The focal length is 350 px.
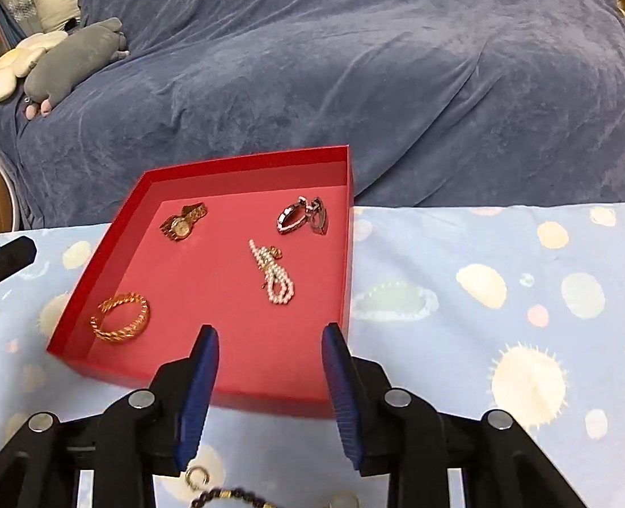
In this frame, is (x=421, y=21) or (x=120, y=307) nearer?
(x=120, y=307)

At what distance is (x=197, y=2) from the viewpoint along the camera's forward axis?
894mm

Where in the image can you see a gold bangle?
(119, 316)

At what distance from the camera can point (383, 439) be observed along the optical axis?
0.071 metres

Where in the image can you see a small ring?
(197, 477)

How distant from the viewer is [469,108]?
63.6cm

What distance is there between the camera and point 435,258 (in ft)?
0.941

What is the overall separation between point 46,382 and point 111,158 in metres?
0.766

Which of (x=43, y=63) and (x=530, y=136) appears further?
(x=43, y=63)

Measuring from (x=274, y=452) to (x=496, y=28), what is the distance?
0.932 meters

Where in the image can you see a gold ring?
(340, 505)

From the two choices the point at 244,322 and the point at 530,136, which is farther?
the point at 530,136

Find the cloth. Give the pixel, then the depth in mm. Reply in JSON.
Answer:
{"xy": [552, 327], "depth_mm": 228}

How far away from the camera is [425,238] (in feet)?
0.992

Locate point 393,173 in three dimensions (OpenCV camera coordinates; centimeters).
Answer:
(18.1, -17.6, 74.3)

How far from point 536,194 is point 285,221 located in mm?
659

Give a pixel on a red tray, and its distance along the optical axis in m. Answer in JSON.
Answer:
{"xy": [245, 393], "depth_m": 0.189}

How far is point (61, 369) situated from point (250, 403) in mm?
213

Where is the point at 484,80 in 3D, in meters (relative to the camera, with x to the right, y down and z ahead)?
(0.371, -0.354, 0.603)

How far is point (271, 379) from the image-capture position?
0.796ft

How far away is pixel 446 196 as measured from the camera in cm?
73.8

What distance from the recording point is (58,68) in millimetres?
802

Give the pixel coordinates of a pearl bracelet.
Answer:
(273,271)
